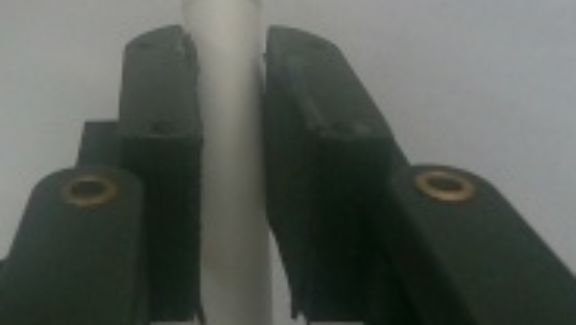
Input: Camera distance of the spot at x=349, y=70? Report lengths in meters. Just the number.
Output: 0.097
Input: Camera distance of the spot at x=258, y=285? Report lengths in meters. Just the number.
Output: 0.094
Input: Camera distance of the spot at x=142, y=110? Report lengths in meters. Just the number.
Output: 0.084
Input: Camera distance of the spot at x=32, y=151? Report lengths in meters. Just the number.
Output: 0.165
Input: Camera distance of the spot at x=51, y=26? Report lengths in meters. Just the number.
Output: 0.178
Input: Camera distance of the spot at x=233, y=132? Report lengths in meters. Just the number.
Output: 0.098
